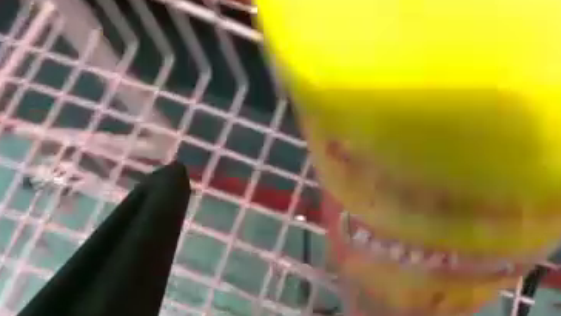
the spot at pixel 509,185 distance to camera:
7.3 centimetres
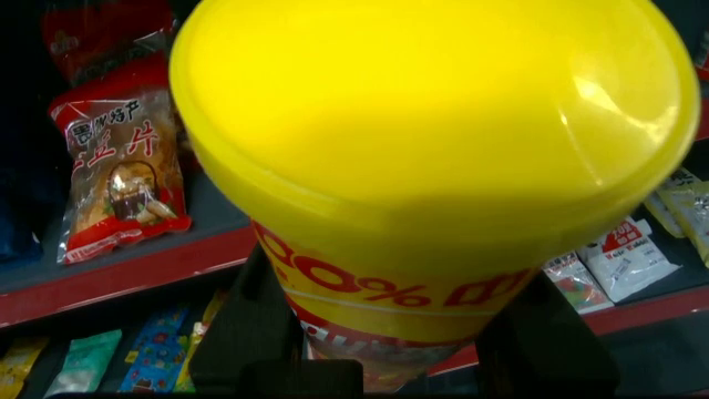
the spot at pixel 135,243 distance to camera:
44.1 centimetres
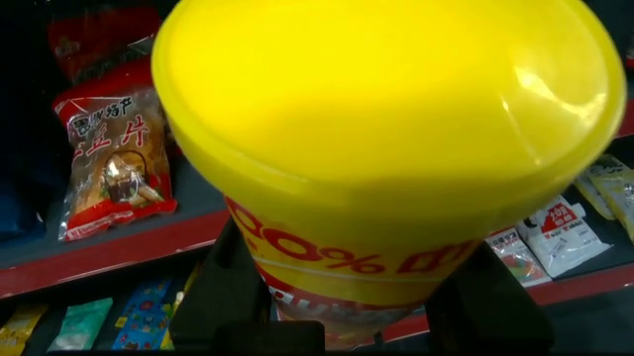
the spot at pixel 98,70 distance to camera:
54.3 centimetres
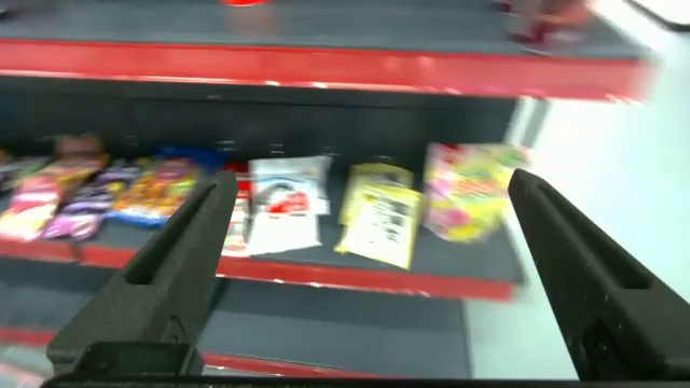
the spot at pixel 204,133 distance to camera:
86.0 centimetres
